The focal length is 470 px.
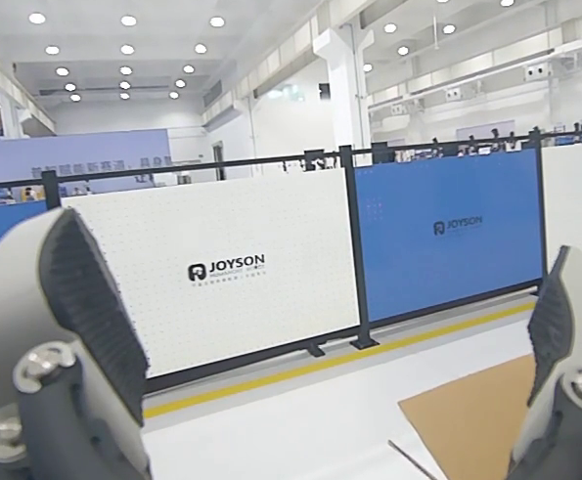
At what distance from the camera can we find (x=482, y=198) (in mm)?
2883

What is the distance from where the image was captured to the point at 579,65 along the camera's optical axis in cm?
755.8

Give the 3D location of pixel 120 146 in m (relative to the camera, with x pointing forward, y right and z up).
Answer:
(4.709, -1.692, 0.940)

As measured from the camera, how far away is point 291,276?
8.433ft

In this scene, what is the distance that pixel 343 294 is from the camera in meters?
2.680

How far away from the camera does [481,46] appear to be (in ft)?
26.529

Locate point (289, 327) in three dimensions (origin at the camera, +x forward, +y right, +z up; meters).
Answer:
(2.602, -0.005, -0.484)

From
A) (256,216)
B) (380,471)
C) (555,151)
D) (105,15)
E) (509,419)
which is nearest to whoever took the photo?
(509,419)

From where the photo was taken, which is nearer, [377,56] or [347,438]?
[347,438]

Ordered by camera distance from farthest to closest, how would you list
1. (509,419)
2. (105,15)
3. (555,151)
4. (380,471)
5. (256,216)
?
(105,15) > (555,151) > (256,216) > (380,471) > (509,419)

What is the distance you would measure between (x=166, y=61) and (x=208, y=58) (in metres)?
0.719

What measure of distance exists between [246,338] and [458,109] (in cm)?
737.1

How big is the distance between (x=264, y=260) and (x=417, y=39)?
23.976ft

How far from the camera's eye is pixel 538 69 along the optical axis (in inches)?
310.38

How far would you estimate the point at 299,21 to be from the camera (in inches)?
313.65

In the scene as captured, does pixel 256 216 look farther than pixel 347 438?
Yes

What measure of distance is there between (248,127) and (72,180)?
616.2 centimetres

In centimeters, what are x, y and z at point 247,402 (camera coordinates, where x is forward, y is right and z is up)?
(224.4, -20.0, -76.8)

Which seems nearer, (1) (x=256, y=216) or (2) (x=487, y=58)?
(1) (x=256, y=216)

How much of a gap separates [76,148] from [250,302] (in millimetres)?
3042

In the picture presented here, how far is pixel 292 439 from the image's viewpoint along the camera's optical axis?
1.893 m

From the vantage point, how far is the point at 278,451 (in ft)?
6.005

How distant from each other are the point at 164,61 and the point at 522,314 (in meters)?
7.197
